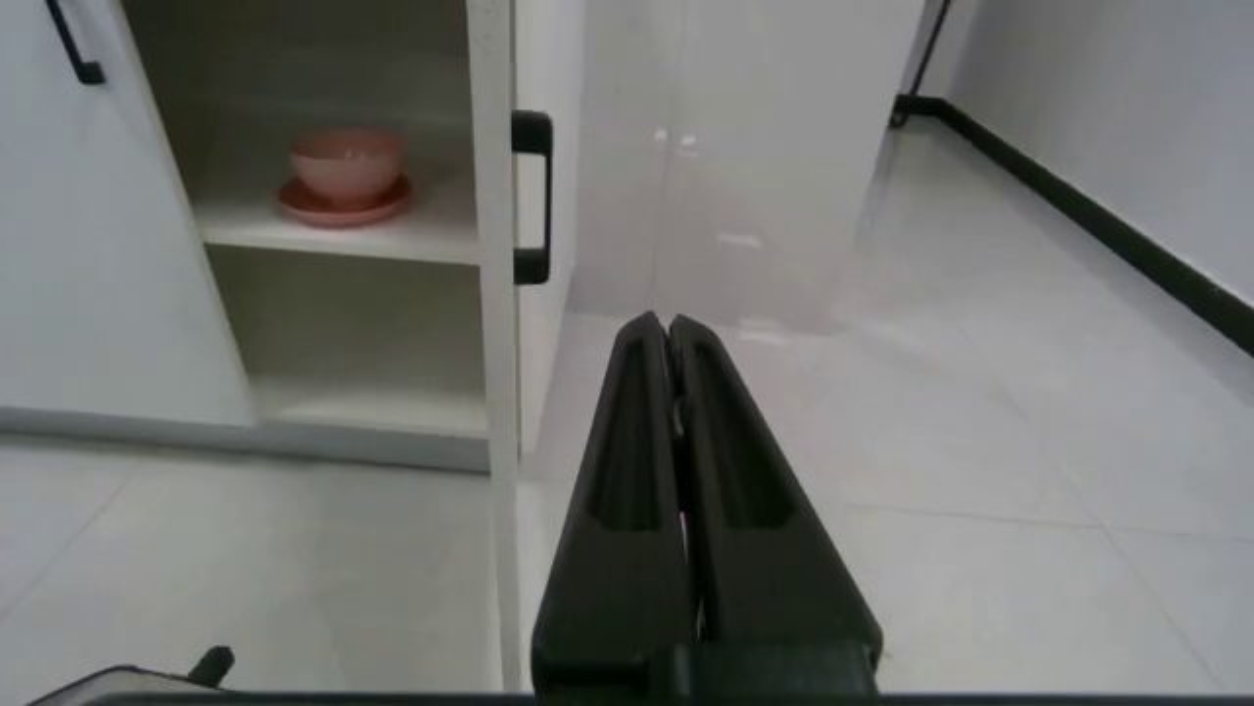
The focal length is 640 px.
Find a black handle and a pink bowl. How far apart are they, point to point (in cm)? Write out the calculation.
Black handle: pixel (89, 71), depth ≈ 64.0 cm
Pink bowl: pixel (334, 165), depth ≈ 77.9 cm
Offset in the image plane ≈ 19.3 cm
Depth offset = 77.9 − 64.0 = 13.9 cm
Straight-line distance = √(offset in the image plane² + depth offset²) = √(19.3² + 13.9²) = 23.8 cm
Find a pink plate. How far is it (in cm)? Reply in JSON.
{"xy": [316, 212], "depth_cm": 79.8}
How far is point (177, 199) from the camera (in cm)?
73.8
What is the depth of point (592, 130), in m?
1.254
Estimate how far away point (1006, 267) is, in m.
1.704
